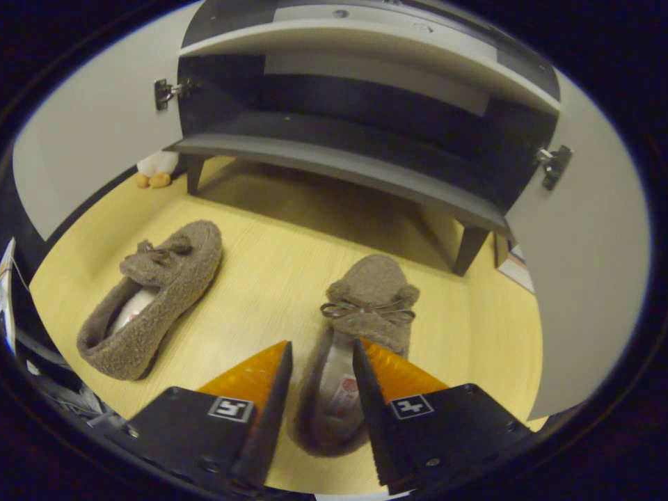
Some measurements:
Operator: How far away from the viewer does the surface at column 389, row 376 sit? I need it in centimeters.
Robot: 9.6 centimeters, roughly.
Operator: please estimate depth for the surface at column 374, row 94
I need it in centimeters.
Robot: Estimated at 31.2 centimeters.
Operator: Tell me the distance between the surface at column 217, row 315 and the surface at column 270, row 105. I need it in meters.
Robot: About 0.454 meters apart.
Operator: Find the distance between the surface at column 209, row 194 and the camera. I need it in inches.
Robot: I'd say 12.7 inches.
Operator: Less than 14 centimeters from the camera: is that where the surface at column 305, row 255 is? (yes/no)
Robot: no
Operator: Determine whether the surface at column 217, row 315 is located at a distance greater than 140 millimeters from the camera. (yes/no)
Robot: yes
